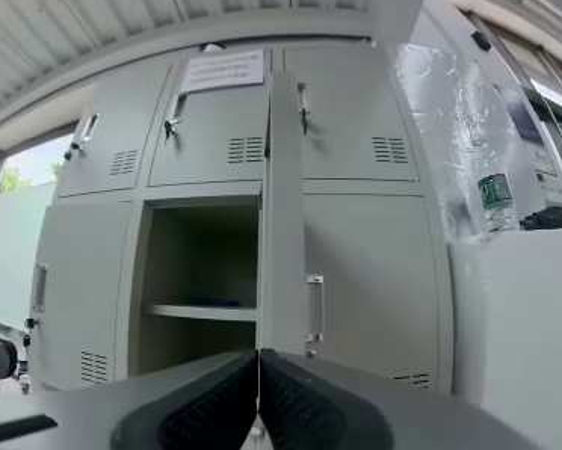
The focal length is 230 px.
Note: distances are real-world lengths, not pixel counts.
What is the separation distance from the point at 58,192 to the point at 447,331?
0.91m

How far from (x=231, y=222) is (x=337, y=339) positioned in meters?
0.39

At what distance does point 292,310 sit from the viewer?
11.1cm

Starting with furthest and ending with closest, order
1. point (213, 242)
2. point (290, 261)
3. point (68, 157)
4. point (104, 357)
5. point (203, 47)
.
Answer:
point (203, 47) → point (213, 242) → point (68, 157) → point (104, 357) → point (290, 261)

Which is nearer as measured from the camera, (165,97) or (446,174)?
(446,174)

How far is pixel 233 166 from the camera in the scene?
43.2cm

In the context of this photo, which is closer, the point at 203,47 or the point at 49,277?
the point at 49,277

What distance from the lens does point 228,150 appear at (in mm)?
445

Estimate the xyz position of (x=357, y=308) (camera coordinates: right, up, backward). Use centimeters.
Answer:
(12.4, -13.3, -34.6)

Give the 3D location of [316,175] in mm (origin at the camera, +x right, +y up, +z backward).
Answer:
(66, 91, -421)

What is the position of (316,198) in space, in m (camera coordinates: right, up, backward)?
(0.063, 0.047, -0.406)

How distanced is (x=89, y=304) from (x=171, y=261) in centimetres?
20.7

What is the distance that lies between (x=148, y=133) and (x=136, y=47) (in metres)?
1.37

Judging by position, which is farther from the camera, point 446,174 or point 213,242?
point 213,242

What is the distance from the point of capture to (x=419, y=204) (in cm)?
39.9

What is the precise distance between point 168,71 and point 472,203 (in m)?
0.83

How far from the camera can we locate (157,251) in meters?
0.45

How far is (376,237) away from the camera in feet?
1.25

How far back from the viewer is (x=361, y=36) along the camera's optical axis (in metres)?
1.24

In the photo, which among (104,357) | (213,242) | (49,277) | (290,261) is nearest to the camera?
(290,261)

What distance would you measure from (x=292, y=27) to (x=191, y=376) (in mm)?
1734

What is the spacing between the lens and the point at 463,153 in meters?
0.44

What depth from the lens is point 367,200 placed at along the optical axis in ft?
1.32
